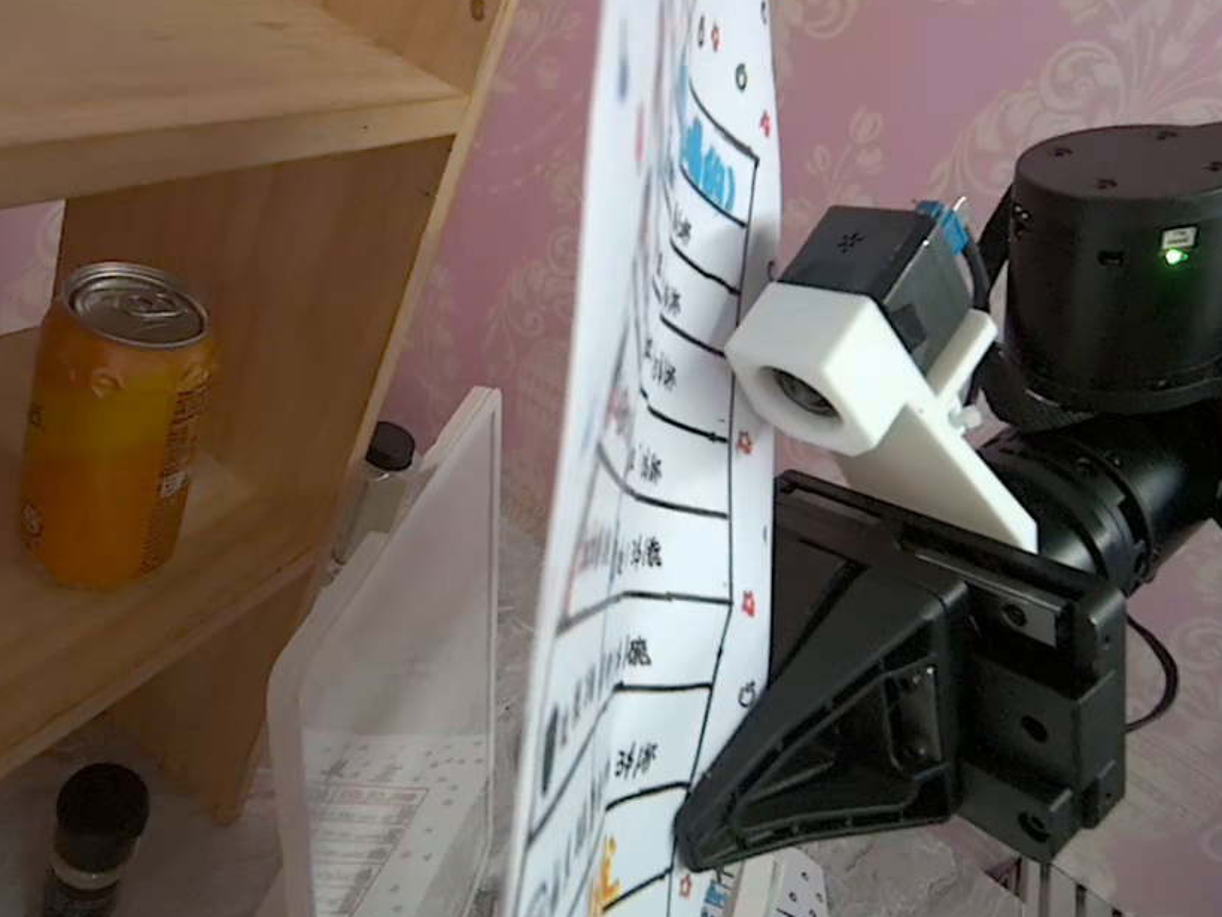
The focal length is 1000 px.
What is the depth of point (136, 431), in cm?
36.9
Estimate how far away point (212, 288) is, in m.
0.474
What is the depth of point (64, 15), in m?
0.295
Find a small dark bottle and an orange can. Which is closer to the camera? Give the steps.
Small dark bottle: at (90, 849), depth ≈ 46.2 cm
Orange can: at (112, 422), depth ≈ 36.4 cm
Compare the depths: 36.4 < 46.2
Closer: orange can
